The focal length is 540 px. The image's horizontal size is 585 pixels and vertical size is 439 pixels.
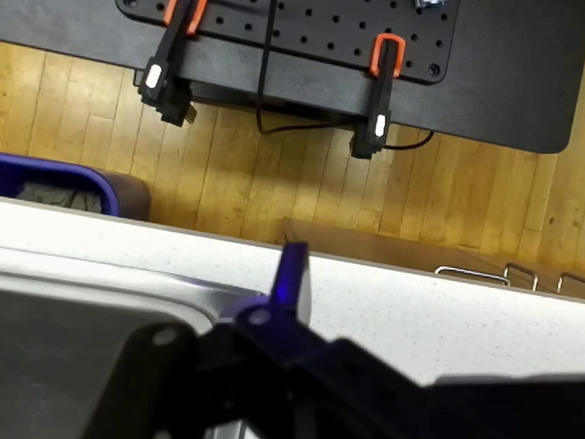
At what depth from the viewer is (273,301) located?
0.125 meters

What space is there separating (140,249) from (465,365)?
355mm

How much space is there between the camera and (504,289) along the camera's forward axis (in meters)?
0.576

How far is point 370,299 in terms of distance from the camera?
21.79 inches

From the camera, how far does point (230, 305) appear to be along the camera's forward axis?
53.0 centimetres

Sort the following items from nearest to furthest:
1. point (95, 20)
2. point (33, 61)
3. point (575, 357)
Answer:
point (95, 20) < point (575, 357) < point (33, 61)

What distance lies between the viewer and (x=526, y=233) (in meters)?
1.451

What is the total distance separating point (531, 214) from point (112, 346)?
1.201 meters

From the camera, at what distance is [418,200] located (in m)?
1.407

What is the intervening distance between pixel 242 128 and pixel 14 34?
2.814ft

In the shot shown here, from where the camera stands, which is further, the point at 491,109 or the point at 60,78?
the point at 60,78

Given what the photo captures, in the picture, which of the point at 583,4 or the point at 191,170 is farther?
the point at 191,170

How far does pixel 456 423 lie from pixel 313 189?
51.04 inches

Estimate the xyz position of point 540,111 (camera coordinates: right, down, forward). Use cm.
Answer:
(25.1, -11.0, 51.9)

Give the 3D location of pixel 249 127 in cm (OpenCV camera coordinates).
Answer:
(-10.4, -22.7, 133.6)

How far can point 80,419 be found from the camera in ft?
2.126

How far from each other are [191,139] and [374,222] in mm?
500

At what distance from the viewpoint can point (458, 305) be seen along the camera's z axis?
564mm

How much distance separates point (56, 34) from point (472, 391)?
1.637 feet

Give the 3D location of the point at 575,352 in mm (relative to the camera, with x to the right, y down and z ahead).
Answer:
(319, 150, 580)

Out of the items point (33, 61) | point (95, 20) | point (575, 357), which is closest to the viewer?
point (95, 20)

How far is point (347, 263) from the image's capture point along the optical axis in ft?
1.805

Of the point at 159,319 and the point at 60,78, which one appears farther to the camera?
the point at 60,78
